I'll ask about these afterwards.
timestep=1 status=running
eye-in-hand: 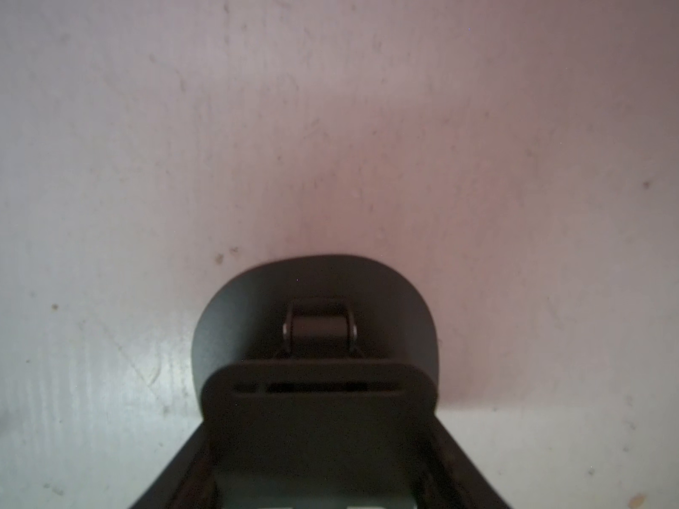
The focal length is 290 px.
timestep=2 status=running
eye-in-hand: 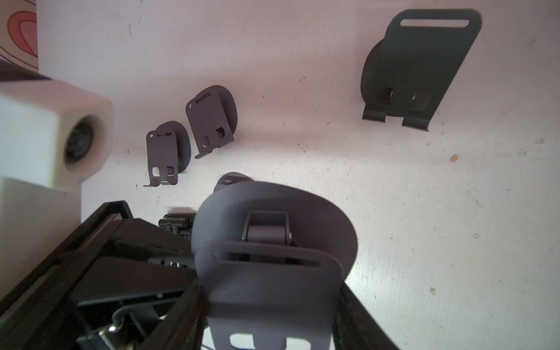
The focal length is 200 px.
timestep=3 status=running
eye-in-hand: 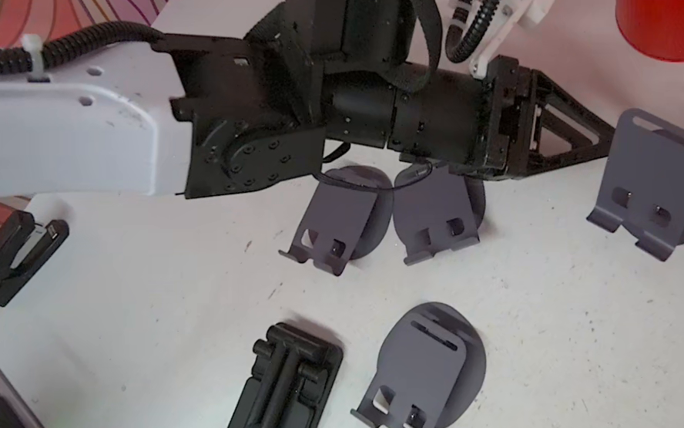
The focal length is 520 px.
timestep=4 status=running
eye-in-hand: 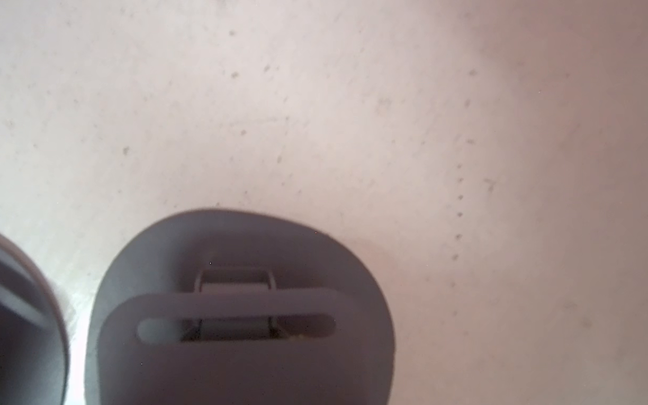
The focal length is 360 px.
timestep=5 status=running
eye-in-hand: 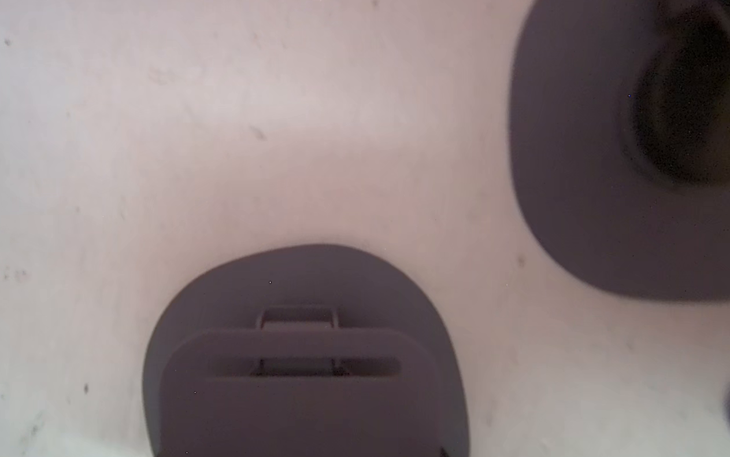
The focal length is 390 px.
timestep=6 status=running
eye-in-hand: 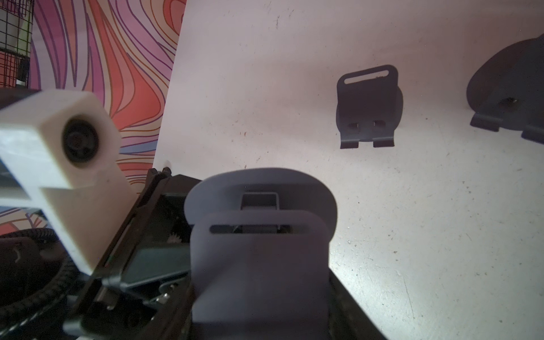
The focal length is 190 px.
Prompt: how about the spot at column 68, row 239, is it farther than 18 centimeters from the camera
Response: No.

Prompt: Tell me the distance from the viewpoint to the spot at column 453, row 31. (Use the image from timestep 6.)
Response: 23.1 centimeters.

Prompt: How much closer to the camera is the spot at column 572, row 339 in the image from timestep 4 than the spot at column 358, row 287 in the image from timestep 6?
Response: 16.7 centimeters.

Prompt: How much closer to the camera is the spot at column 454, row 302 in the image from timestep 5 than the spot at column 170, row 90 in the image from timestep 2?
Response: 22.5 centimeters.

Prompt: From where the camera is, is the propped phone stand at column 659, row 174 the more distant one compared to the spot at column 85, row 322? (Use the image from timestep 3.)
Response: No.

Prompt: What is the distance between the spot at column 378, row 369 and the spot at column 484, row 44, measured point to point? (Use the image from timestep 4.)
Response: 7.9 centimeters.

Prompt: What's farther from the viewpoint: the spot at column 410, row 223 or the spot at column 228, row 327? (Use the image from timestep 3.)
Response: The spot at column 228, row 327.

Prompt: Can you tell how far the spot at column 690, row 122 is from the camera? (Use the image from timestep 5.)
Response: 9.4 centimeters.

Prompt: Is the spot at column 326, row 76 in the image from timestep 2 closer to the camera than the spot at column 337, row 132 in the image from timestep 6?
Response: Yes.

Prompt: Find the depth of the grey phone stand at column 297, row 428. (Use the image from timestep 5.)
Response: 7.2 centimeters.

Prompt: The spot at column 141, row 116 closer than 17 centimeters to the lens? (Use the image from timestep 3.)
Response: No.

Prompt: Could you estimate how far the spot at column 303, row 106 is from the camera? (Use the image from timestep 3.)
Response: 31.1 centimeters.

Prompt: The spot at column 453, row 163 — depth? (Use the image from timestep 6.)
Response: 22.7 centimeters.

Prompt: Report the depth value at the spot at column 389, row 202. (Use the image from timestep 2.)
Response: 22.9 centimeters.

